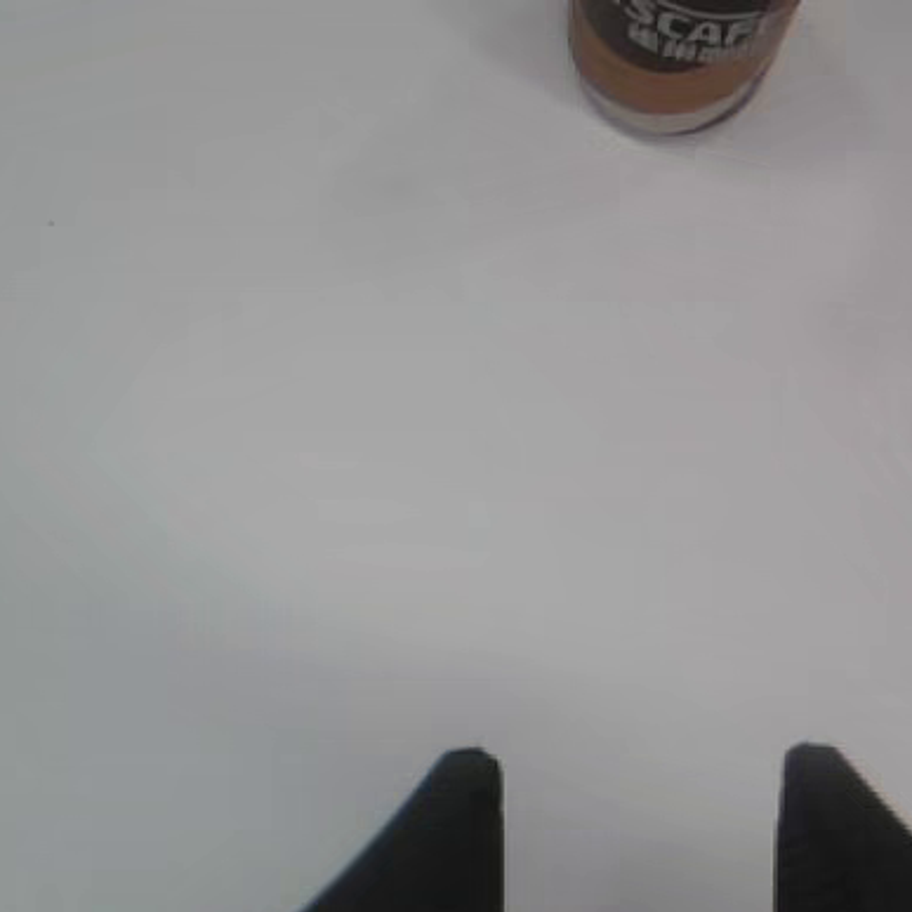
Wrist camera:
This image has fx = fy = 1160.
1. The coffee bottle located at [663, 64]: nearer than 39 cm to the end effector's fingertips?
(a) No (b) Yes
(b)
